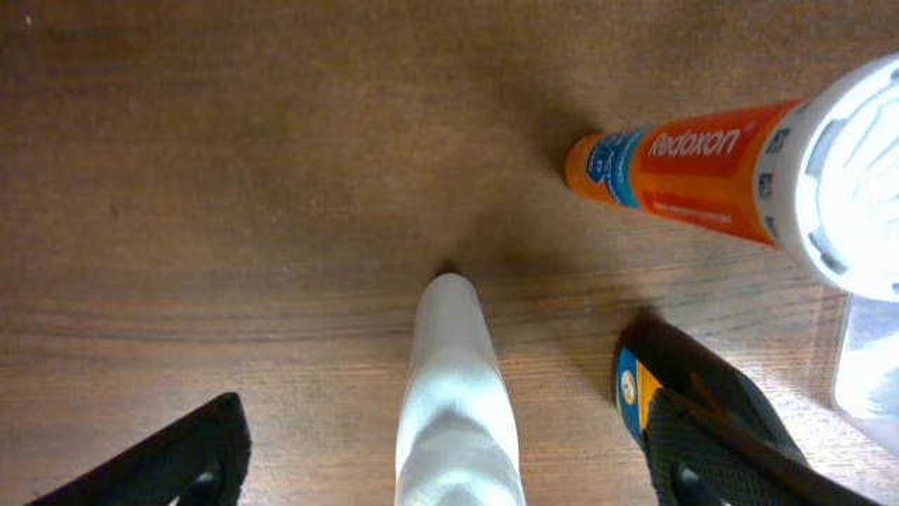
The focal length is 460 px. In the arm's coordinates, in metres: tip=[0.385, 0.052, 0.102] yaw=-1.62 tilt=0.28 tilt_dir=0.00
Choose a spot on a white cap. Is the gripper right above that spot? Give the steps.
White cap: pixel (837, 160)
Where the gripper would land: (448, 383)
Offset right in the image ≈ 0.051 m
Offset up in the image ≈ 0.053 m
Image right, in the arm's axes = (cos(yaw), sin(yaw)) = (cos(-1.62), sin(-1.62)) = (-0.049, -0.999)
Image up, in the arm's axes = (-sin(yaw), cos(yaw)) = (0.999, -0.049)
Move = offset right × image right + offset up × image up = 0.051 × (-0.049, -0.999) + 0.053 × (0.999, -0.049) = (0.050, -0.054) m
Goal = tip + move = (0.385, 0.052) + (0.050, -0.054) = (0.435, -0.002) m
Length of the move = √(0.050² + (-0.054)²) = 0.074 m
Lined up (within 0.02 m)? 0.074 ≥ 0.02, so no
